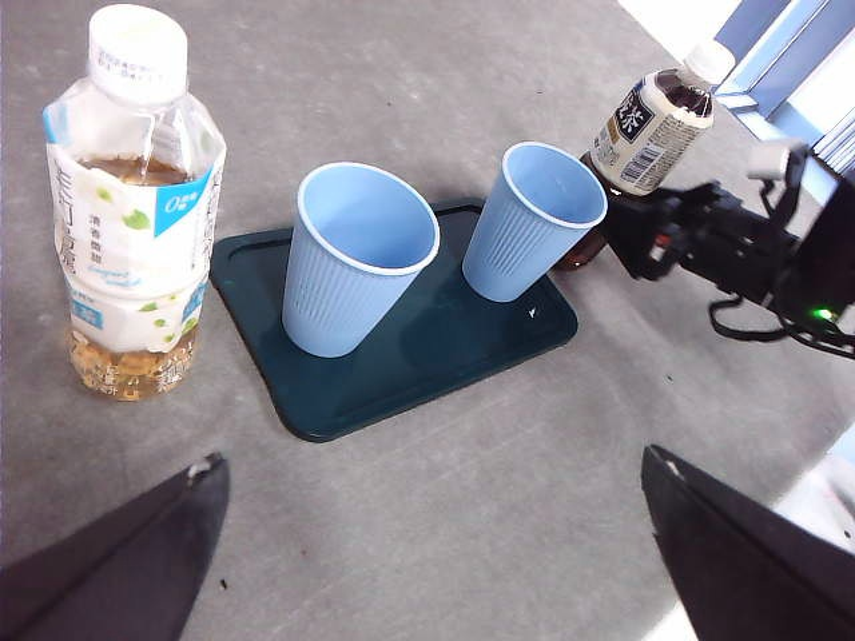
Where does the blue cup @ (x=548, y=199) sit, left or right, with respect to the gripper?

Right

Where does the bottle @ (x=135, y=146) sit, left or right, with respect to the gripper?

Left

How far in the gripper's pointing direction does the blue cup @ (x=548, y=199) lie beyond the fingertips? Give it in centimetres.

38.2 cm

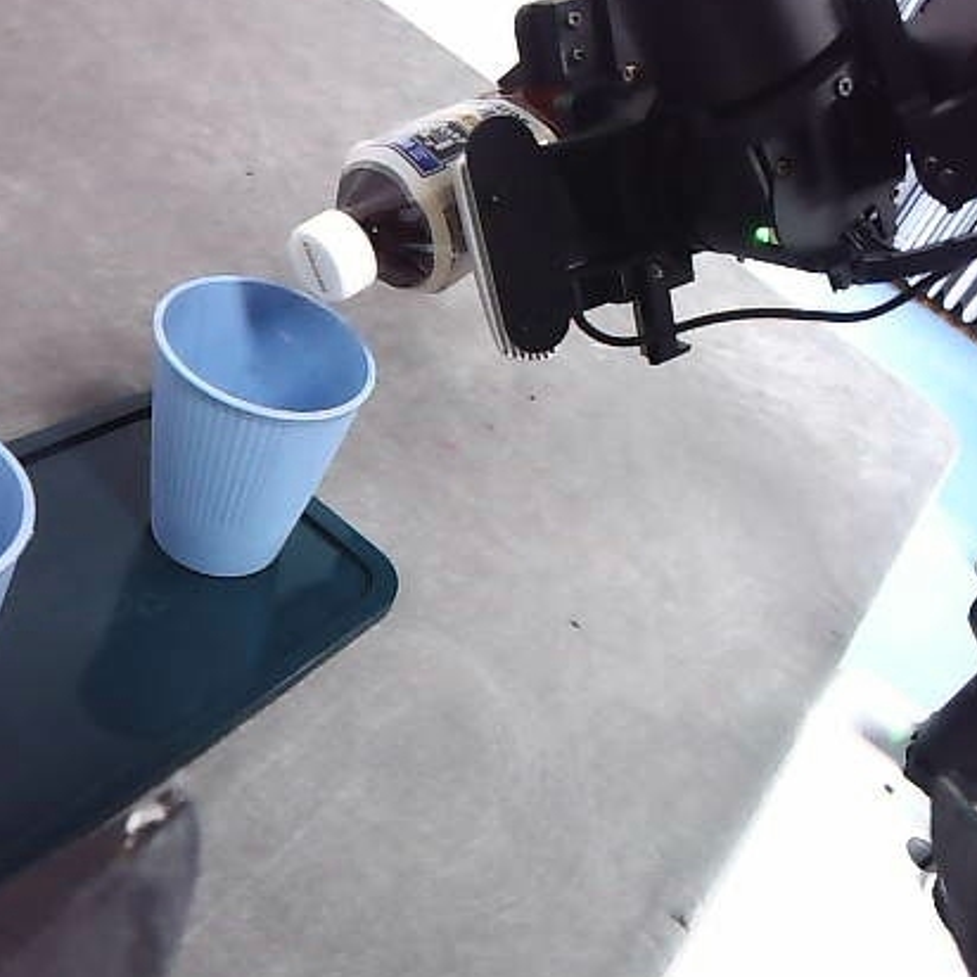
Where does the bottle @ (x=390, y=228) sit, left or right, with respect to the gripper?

Left

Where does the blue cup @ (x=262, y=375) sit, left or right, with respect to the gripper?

Left

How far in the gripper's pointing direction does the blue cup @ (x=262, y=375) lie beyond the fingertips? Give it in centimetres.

36.2 cm

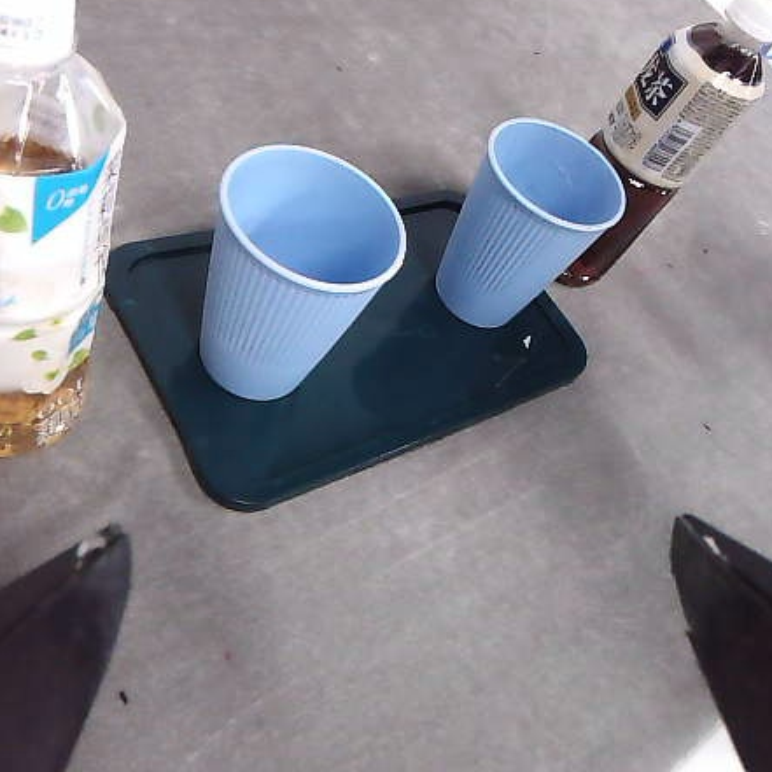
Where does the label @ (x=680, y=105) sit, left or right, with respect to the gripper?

Right

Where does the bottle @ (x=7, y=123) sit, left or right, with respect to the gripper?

Left

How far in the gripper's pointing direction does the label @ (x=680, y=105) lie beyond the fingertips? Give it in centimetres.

34.7 cm

